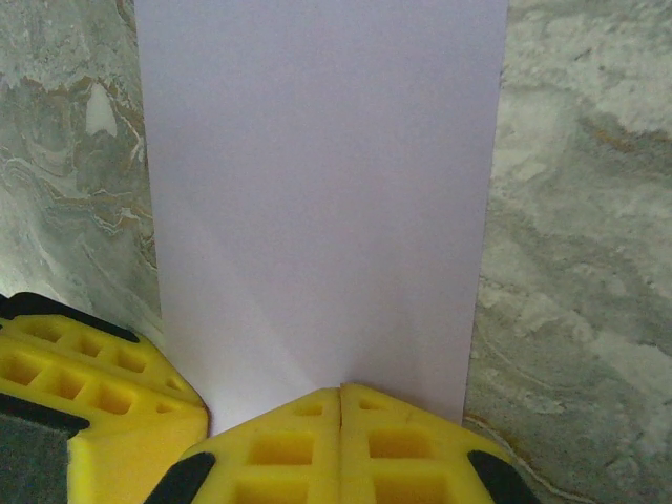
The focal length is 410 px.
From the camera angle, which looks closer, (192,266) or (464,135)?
(464,135)

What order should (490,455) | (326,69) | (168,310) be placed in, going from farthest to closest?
(168,310) → (326,69) → (490,455)

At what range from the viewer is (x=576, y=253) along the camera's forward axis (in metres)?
0.065

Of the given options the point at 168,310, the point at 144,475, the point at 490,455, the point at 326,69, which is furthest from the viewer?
the point at 168,310

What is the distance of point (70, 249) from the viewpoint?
0.169 m

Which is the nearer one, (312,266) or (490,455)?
(490,455)

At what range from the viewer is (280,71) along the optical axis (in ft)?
0.307

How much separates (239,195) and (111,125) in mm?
67

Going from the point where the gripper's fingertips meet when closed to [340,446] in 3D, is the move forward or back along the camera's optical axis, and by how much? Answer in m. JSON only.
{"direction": "back", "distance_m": 0.027}

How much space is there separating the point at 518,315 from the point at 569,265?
0.040 feet

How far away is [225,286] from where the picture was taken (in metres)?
0.115

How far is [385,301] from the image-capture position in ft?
0.282

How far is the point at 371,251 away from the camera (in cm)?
8.6

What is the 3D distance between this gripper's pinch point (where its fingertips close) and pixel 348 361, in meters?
0.011

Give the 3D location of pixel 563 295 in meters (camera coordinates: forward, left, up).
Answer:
(0.067, -0.037, -0.007)

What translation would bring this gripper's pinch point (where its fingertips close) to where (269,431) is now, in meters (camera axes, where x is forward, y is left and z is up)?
(-0.022, 0.013, 0.004)

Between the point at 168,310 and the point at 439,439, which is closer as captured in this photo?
the point at 439,439

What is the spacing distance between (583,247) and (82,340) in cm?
13.5

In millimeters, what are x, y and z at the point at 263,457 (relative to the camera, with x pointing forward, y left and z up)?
(72, 13, -36)

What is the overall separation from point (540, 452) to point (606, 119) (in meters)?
0.056

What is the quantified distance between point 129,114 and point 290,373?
0.097 metres

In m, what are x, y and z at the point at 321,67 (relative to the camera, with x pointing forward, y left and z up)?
(0.087, 0.003, 0.039)

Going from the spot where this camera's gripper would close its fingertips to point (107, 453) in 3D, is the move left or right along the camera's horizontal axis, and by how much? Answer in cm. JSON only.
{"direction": "left", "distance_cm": 5.7}

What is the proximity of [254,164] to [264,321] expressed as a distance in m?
0.041

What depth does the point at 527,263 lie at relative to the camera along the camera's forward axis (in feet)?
0.226

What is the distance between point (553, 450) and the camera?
0.070m

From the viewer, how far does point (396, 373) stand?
0.087 meters
